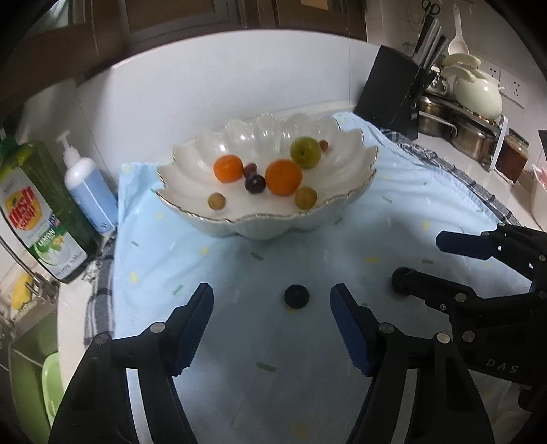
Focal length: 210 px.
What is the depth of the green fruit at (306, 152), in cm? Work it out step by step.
Physical size ≈ 4.9 cm
Edge pixels: (293, 141), (318, 163)
Apparent size = sqrt((318 - 293)^2 + (163 - 141)^2) = 33 px
Depth = focal length * physical size / apparent size = 210 * 4.9 / 33 = 31.2 cm
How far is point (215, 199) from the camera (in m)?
0.25
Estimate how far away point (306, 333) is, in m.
0.16
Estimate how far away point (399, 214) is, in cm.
23.4
